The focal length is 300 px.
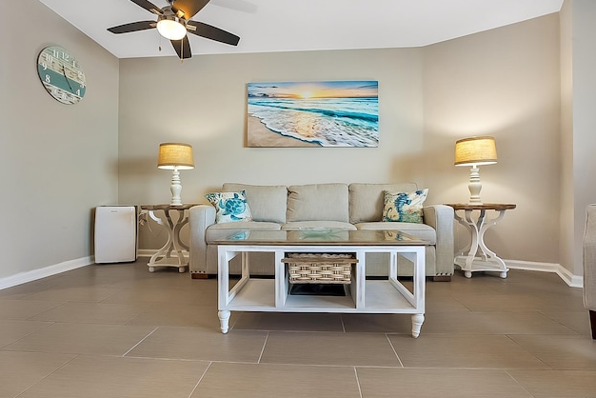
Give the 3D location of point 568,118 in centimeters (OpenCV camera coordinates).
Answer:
(223, -66, 244)

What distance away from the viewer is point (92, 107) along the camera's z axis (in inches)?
123

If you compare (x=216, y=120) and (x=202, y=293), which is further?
(x=216, y=120)

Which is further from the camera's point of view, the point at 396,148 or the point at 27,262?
the point at 396,148

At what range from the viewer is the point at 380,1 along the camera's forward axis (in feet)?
8.25

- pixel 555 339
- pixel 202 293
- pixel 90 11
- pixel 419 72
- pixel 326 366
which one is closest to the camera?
pixel 326 366

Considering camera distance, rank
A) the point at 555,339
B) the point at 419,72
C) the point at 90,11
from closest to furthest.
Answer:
1. the point at 555,339
2. the point at 90,11
3. the point at 419,72

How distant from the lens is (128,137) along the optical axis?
11.4 feet

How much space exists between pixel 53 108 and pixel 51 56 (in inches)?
17.3

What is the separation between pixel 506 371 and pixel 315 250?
0.86m

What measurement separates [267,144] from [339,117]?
86 cm

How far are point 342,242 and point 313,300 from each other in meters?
0.36

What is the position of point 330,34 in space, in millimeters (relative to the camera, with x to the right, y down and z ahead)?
(336, -1672, 3025)

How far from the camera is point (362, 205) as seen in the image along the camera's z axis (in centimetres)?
297

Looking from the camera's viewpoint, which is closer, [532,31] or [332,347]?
[332,347]

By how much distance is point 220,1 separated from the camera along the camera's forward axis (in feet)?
8.27

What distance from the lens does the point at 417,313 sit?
1.38m

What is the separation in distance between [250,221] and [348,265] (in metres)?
1.57

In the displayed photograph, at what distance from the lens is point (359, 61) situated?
330 cm

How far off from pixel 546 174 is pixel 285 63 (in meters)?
2.83

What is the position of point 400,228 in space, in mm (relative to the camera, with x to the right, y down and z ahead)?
(849, 241, 2455)

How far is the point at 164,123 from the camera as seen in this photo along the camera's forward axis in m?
3.46

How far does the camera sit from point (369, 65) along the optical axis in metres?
3.29
